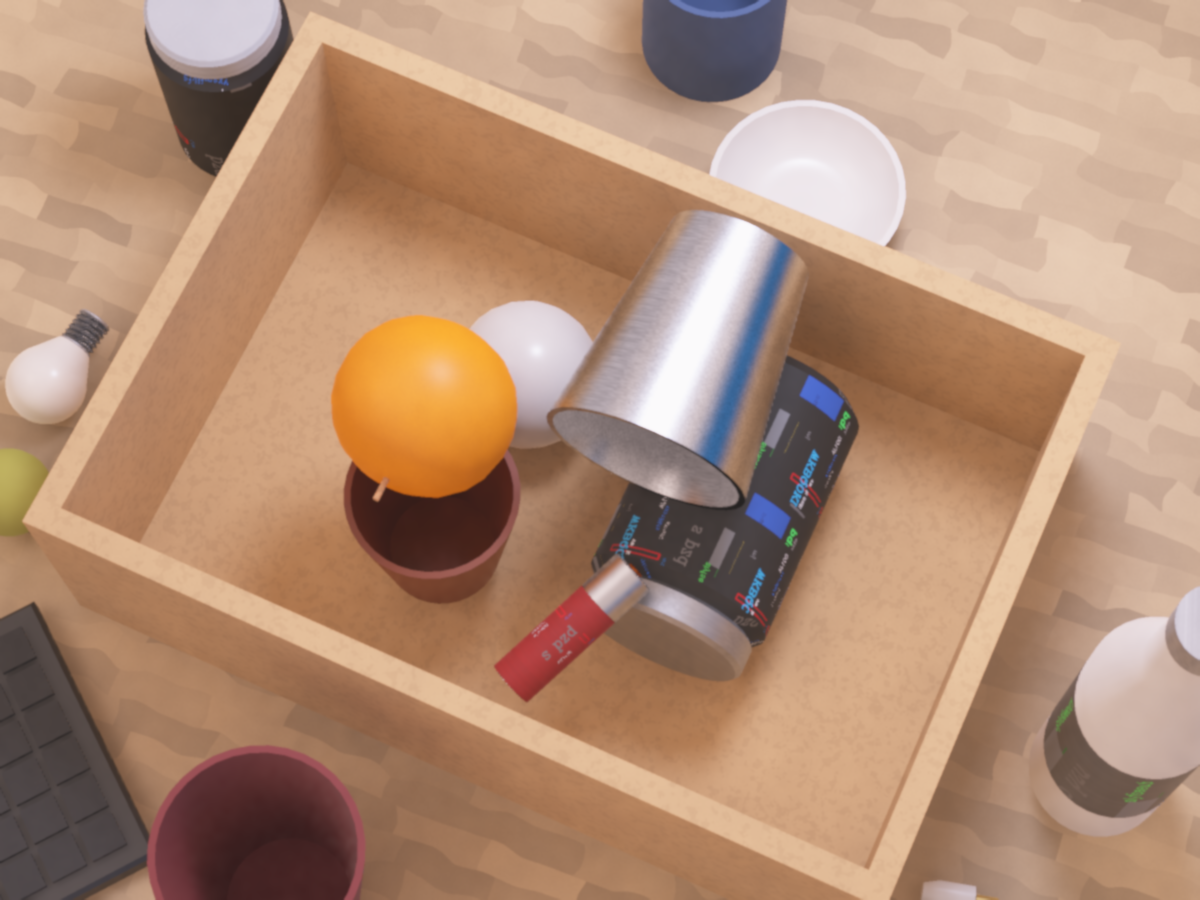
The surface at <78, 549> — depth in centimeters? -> Looks like 102.0 centimeters.
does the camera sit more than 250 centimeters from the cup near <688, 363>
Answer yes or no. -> No
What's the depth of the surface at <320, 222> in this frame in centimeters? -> It's 119.3 centimeters away.
